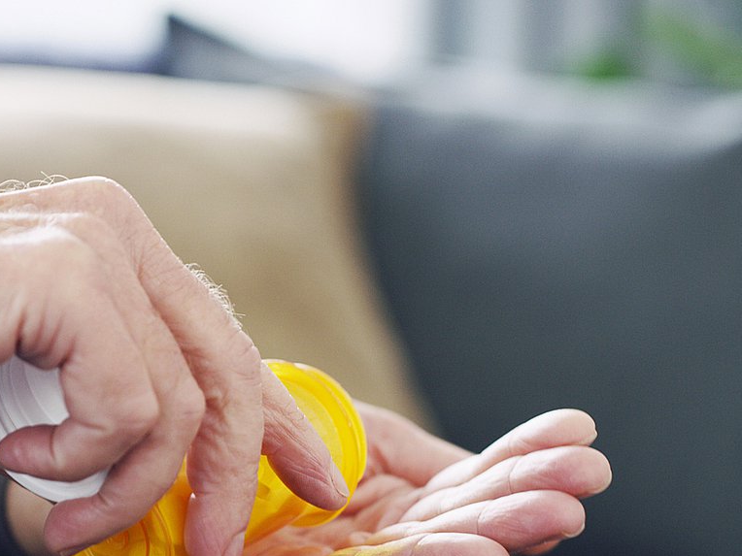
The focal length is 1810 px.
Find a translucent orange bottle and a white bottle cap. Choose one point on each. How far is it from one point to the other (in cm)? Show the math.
Translucent orange bottle: pixel (165, 522), depth ≈ 50.7 cm
White bottle cap: pixel (18, 410), depth ≈ 47.9 cm
Offset in the image plane ≈ 5.1 cm
Depth offset = 50.7 − 47.9 = 2.8 cm
Straight-line distance = √(offset in the image plane² + depth offset²) = √(5.1² + 2.8²) = 5.8 cm
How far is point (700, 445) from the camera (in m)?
0.909
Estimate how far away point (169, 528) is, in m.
0.507
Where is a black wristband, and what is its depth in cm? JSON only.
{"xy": [3, 535], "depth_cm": 61.0}
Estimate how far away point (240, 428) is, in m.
0.474
